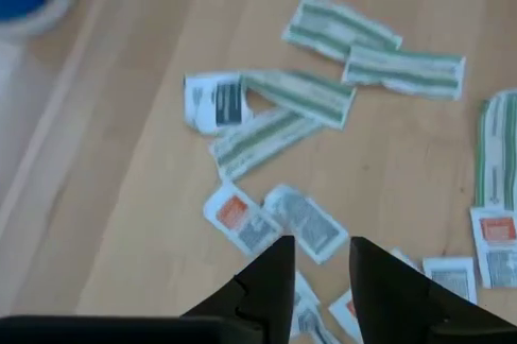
can u tell if the orange-printed packet near 501,244 is left or right of gripper Right.
whats the distance to the white packet near 320,234 from the gripper fingers Approx. 127 mm.
What distance along the pointing axis separates the jaws from the orange-printed packet near 501,244? Approx. 100 mm.
